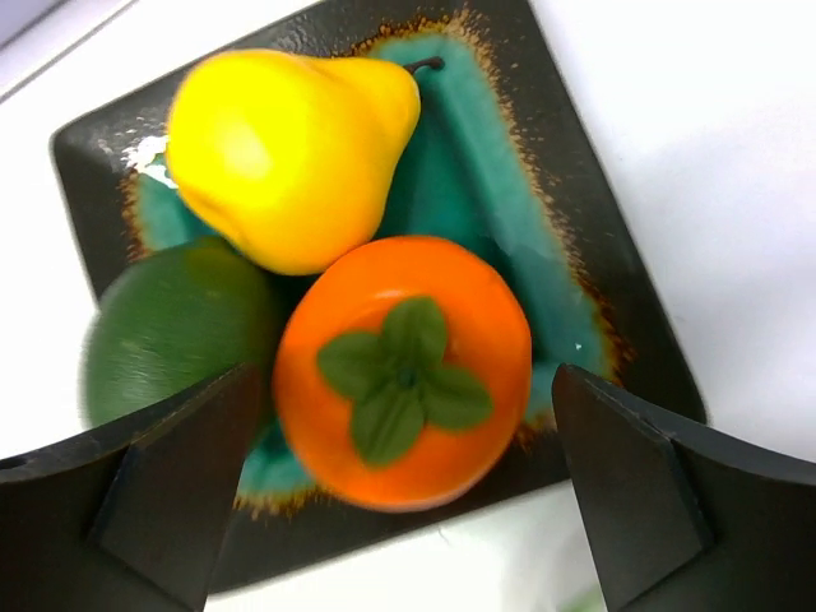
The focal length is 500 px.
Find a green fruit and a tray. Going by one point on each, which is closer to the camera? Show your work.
Green fruit: at (191, 311), depth ≈ 15.6 cm
Tray: at (500, 175), depth ≈ 19.2 cm
Comparison: 15.6 < 19.2
Answer: green fruit
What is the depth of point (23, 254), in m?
0.238
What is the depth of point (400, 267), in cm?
14.4
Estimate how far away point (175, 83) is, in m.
0.204
